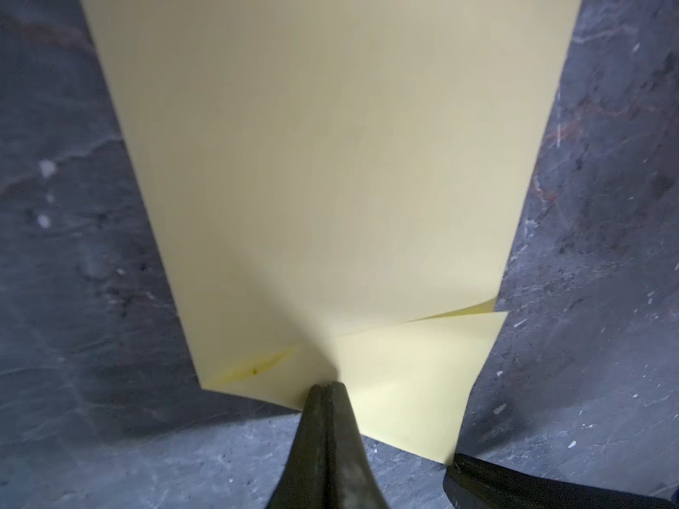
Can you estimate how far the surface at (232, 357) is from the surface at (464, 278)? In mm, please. I get 76 mm.
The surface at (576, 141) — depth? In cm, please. That's 9.1 cm.
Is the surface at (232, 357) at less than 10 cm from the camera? Yes.
